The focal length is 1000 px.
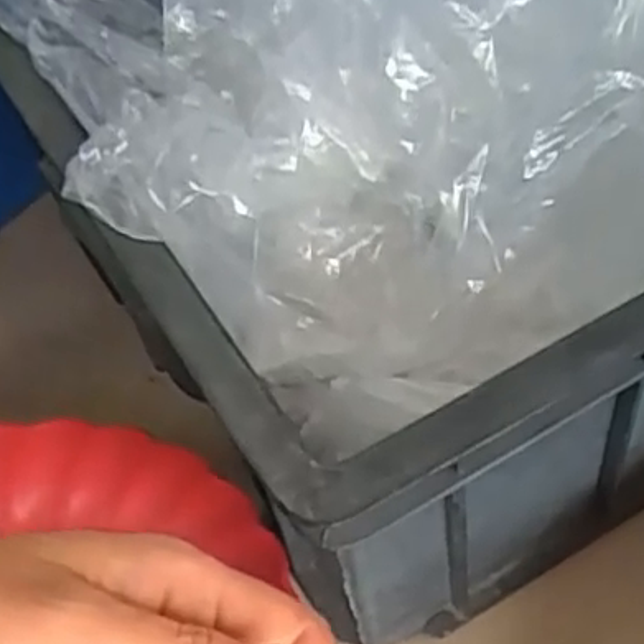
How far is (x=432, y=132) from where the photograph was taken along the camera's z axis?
18.17 inches

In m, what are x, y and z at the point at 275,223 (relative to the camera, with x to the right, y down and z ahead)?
(-0.018, -0.040, 0.442)

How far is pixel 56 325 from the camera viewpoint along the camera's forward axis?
0.594 meters

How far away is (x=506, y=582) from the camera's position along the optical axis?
0.452 meters

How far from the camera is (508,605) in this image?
17.32 inches

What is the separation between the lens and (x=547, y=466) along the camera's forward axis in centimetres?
40.1

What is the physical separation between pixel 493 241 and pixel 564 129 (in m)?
0.052

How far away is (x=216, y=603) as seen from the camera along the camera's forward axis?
0.832 feet

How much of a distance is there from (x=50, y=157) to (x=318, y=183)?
0.370 ft

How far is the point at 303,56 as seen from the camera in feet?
1.434

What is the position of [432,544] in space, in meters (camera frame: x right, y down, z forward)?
(0.043, 0.086, 0.378)

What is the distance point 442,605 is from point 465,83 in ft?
0.767

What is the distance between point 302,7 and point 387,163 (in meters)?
0.105

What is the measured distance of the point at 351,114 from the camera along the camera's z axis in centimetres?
49.0

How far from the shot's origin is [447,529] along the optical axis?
0.372 meters

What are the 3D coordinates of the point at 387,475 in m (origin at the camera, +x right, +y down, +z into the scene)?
(0.020, 0.046, 0.298)

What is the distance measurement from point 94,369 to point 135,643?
0.349m

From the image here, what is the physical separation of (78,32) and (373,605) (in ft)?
0.892
